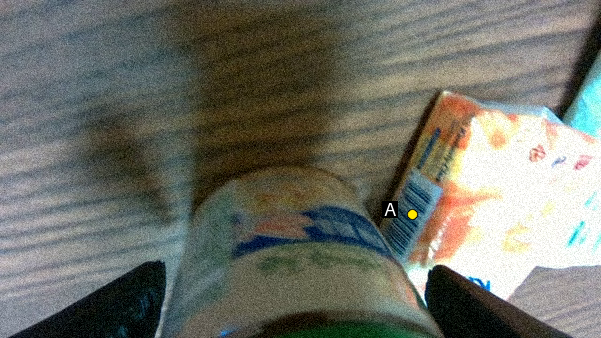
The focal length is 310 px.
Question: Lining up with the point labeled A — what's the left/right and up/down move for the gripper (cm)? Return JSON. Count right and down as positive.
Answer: {"right_cm": 3.8, "down_cm": -1.4}

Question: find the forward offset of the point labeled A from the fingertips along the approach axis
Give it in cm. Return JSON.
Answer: {"result_cm": 1.5}

